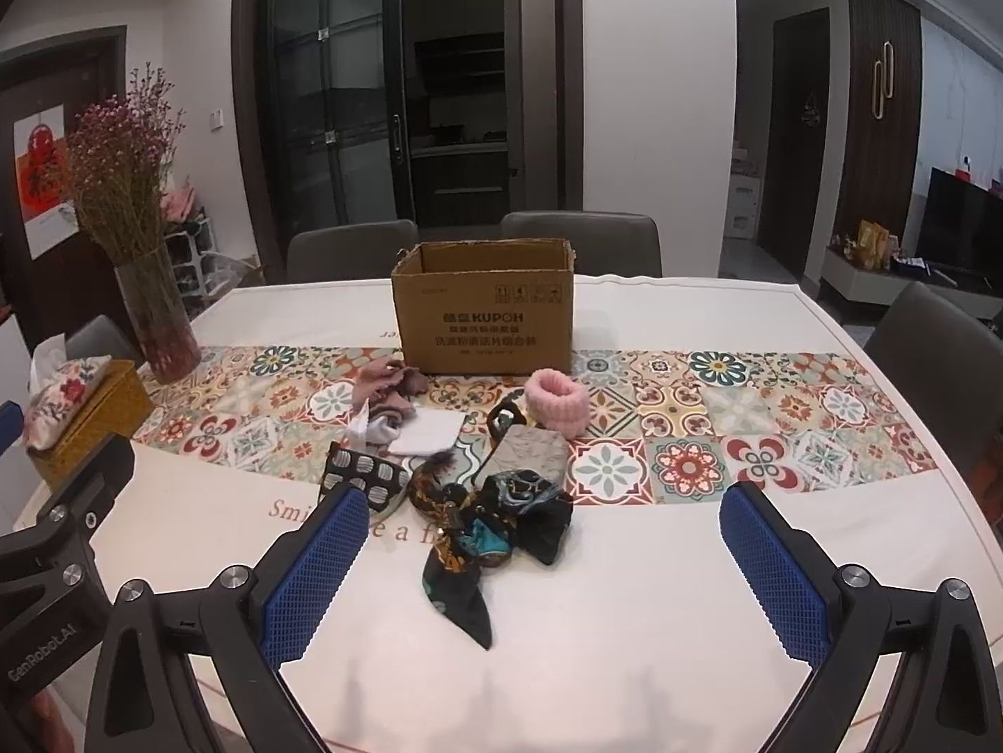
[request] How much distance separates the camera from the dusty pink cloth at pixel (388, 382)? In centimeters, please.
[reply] The camera is 53.0 cm from the dusty pink cloth at pixel (388, 382).
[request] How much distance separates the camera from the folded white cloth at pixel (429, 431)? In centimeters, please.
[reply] The camera is 49.3 cm from the folded white cloth at pixel (429, 431).
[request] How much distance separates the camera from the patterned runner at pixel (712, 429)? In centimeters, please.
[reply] The camera is 49.1 cm from the patterned runner at pixel (712, 429).
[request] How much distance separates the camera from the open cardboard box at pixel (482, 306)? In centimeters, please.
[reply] The camera is 53.1 cm from the open cardboard box at pixel (482, 306).
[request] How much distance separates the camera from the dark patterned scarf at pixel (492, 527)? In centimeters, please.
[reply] The camera is 34.9 cm from the dark patterned scarf at pixel (492, 527).
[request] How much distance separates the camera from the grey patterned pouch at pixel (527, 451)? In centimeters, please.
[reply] The camera is 45.2 cm from the grey patterned pouch at pixel (527, 451).
